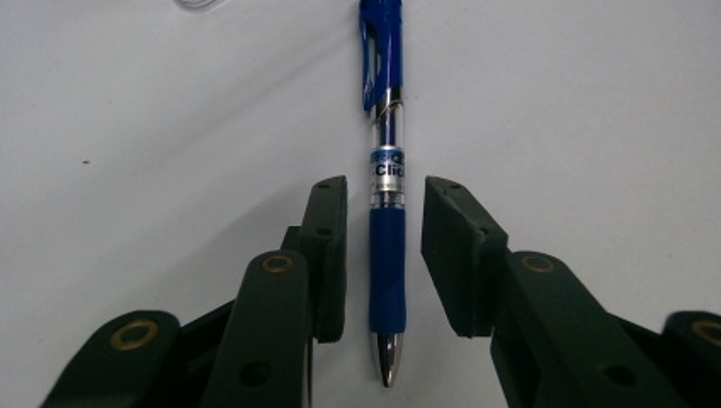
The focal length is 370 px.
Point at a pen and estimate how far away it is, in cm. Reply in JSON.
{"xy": [391, 328], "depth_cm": 10.9}
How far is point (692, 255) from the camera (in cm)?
14.0
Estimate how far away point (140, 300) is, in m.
0.116
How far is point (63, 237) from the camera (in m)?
0.117
